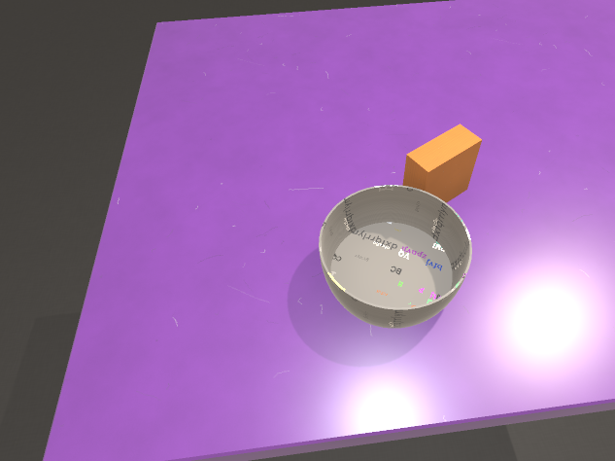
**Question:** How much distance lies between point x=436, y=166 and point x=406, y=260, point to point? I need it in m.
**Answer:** 0.09

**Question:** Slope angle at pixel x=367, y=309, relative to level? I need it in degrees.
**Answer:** 88

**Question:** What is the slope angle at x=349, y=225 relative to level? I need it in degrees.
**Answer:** 77

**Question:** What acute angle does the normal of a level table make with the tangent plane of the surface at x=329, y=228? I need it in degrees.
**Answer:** 4

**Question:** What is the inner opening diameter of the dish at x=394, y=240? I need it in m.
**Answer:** 0.12

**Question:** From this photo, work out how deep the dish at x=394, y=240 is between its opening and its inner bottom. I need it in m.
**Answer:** 0.05

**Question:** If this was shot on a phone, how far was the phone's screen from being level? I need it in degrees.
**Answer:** 37

